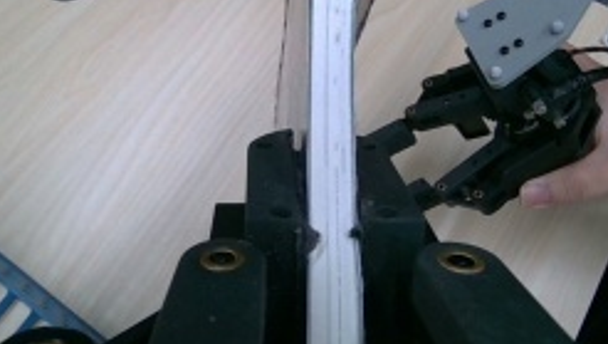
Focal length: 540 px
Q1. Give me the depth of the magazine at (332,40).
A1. 8.8 cm.

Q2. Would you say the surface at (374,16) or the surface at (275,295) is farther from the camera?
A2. The surface at (374,16).

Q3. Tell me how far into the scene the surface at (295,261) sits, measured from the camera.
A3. 8.2 cm.

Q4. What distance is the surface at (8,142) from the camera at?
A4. 42.4 cm.

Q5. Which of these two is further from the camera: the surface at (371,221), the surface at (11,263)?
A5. The surface at (11,263).

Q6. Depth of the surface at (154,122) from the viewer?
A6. 43.7 cm.

